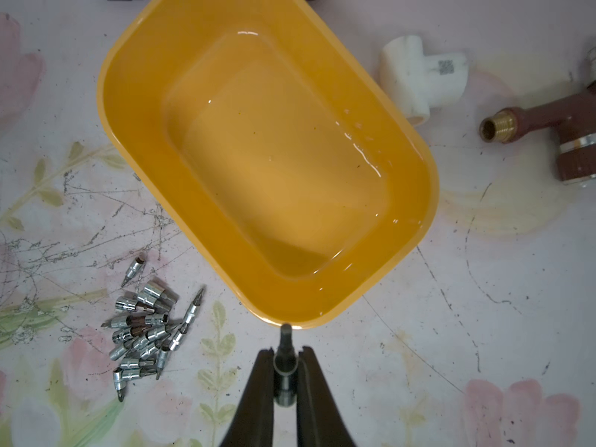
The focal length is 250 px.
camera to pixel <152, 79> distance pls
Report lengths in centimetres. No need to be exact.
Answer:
21 centimetres, roughly.
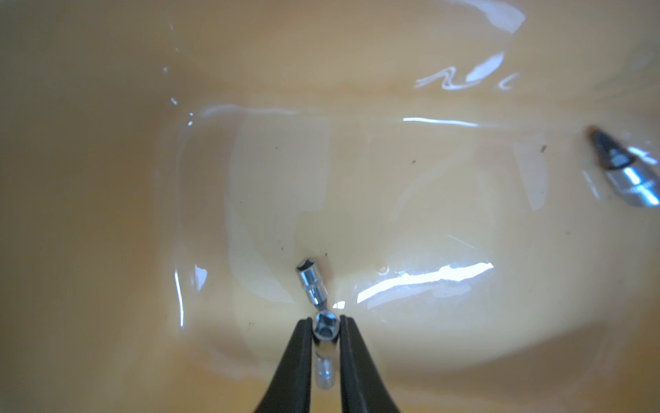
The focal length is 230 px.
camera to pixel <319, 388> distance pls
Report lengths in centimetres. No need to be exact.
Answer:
12 centimetres, roughly.
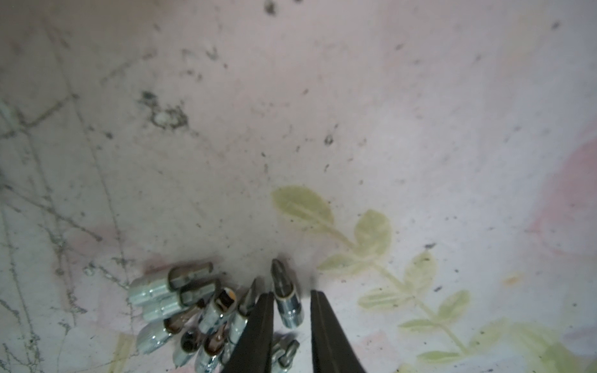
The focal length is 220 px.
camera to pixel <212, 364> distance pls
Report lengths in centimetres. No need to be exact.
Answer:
11 centimetres, roughly.
